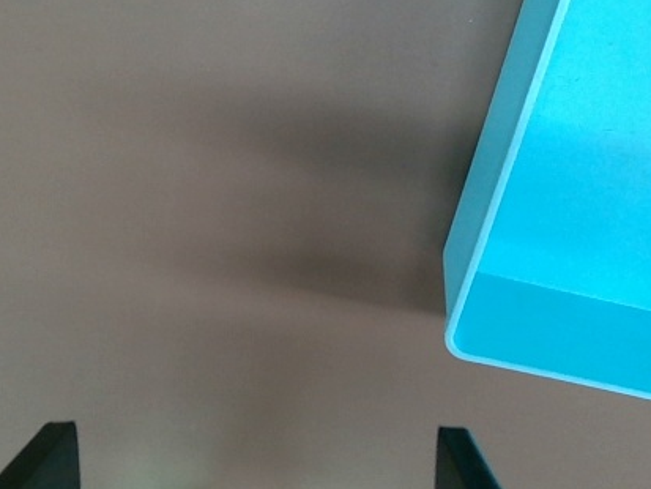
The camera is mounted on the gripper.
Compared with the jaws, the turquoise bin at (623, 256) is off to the right.
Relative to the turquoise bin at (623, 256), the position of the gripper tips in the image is lower.
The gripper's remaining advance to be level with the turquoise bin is 10 inches.
